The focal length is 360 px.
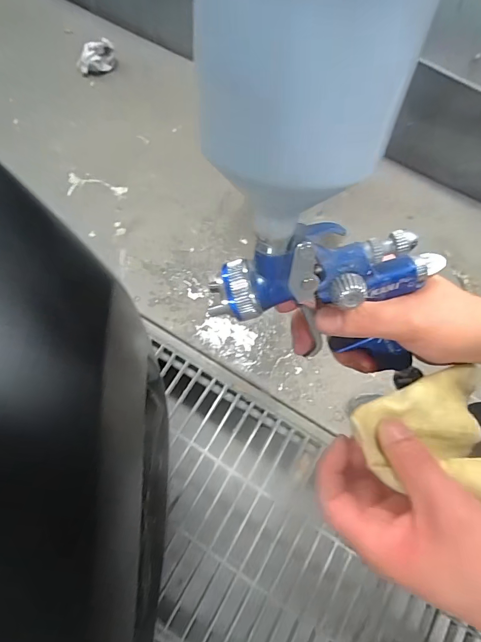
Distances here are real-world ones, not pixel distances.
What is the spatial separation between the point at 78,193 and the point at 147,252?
0.339 meters

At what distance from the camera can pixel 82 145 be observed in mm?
1252

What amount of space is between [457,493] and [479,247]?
1213 millimetres

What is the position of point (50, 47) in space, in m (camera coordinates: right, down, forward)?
(-0.755, -1.087, 1.453)

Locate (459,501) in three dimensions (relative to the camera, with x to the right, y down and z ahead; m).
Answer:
(0.119, 0.097, 0.197)

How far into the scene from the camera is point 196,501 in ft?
2.959

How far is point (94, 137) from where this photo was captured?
1271 millimetres

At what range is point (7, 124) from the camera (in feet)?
4.170

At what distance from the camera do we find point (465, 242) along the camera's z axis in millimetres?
1173

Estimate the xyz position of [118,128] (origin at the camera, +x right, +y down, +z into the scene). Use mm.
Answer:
(-436, -687, 1301)

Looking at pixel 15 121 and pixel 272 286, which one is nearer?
pixel 272 286

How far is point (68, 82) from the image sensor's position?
1.445m

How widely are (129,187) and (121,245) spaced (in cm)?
21.8

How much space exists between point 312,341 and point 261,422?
78.7 centimetres

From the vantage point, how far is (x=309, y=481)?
94.5cm

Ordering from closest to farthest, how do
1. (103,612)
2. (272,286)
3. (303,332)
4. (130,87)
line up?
1. (272,286)
2. (303,332)
3. (103,612)
4. (130,87)

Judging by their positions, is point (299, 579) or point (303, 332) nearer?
point (303, 332)

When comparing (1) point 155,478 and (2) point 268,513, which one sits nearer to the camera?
(1) point 155,478

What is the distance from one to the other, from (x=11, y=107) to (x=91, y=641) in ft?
5.029

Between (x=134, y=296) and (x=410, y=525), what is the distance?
94.6cm

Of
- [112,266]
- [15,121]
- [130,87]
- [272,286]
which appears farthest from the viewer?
[130,87]

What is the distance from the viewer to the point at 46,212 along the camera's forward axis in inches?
10.01

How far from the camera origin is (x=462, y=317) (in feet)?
0.759
